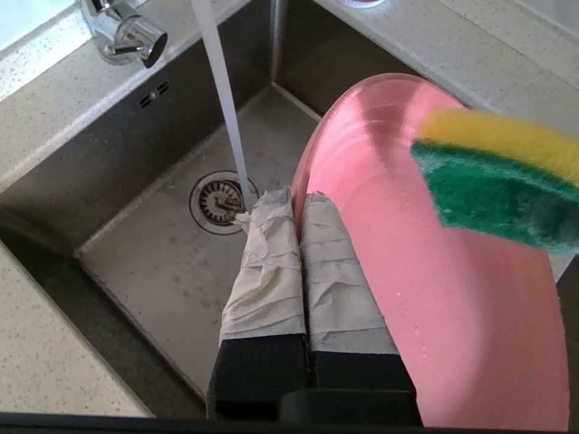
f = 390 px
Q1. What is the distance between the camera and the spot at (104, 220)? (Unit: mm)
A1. 556

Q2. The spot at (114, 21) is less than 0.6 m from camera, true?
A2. yes

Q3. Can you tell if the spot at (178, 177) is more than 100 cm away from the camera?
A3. no

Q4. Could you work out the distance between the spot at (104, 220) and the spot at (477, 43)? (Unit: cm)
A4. 57.0

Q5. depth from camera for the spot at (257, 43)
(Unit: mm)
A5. 591

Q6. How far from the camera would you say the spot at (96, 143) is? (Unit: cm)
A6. 45.4

